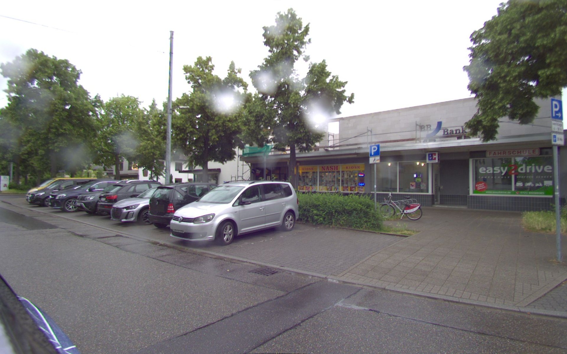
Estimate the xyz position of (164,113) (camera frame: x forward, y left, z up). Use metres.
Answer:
(22.98, 8.93, 4.73)

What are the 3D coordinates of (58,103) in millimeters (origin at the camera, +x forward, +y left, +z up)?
(25108, 18813, 6032)

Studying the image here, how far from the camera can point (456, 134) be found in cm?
1726

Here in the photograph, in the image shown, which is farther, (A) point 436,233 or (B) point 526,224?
(B) point 526,224

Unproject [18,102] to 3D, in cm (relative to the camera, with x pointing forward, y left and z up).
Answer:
(2622, 2323, 640)

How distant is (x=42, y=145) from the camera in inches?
1031

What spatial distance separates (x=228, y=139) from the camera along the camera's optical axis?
23.9 m

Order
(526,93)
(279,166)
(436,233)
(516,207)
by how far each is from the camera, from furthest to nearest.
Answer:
(279,166), (516,207), (526,93), (436,233)

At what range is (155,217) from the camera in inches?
377

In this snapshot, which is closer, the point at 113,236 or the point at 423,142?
the point at 113,236

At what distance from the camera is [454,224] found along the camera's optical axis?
11.4 metres

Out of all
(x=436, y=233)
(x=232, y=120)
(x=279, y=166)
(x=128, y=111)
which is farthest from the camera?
(x=128, y=111)

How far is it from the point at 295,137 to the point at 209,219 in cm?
935

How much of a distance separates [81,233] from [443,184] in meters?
19.8

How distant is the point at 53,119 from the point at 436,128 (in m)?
29.9

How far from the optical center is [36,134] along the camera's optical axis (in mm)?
26017

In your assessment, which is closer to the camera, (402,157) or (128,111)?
(402,157)

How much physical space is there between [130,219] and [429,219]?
1193 cm

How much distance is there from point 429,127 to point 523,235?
32.0 ft

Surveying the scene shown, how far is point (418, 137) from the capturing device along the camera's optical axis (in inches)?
732

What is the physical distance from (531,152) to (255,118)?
14.5 m

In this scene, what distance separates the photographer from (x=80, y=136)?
2843 centimetres

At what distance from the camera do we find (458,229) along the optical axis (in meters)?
9.98
